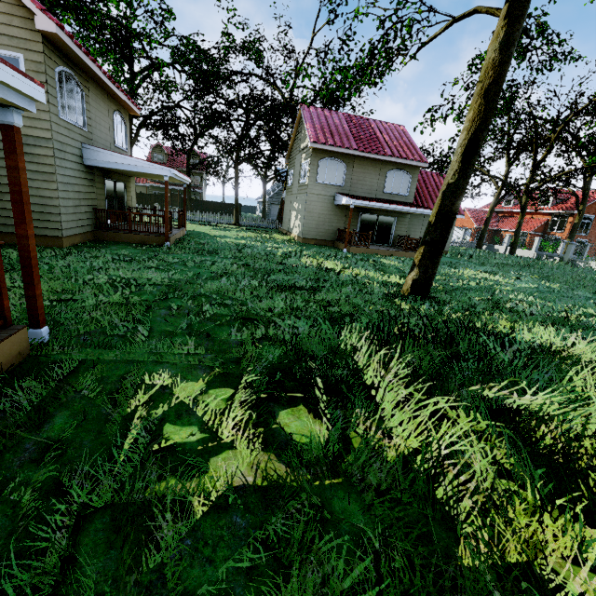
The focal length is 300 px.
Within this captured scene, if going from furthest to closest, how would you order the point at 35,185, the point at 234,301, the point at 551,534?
the point at 35,185
the point at 234,301
the point at 551,534

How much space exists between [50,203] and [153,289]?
614cm

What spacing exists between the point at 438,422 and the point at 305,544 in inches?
83.2

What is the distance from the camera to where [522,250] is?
30.9 m

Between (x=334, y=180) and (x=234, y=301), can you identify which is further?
(x=334, y=180)

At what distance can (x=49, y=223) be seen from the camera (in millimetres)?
9883

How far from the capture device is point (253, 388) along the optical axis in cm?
358

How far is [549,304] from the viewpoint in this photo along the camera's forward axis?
1032cm

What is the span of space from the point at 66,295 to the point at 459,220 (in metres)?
55.2

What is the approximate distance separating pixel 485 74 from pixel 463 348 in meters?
7.18

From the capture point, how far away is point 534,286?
557 inches

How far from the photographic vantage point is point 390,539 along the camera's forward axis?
80.4 inches

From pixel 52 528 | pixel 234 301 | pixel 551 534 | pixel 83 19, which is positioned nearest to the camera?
pixel 52 528

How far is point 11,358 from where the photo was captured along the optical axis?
348 cm

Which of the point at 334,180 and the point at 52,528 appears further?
the point at 334,180

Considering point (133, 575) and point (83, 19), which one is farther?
point (83, 19)

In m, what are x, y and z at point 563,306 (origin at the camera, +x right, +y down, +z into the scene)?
(8.78, 0.29, 9.84)

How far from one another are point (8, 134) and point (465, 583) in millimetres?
5797

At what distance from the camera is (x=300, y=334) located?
5.41m

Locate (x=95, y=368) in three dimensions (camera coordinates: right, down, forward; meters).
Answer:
(-2.34, 0.81, 3.45)

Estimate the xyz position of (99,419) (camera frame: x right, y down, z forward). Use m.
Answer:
(-1.92, 1.17, 2.88)

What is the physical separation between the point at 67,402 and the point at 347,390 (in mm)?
3095

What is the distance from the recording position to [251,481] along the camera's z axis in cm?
242
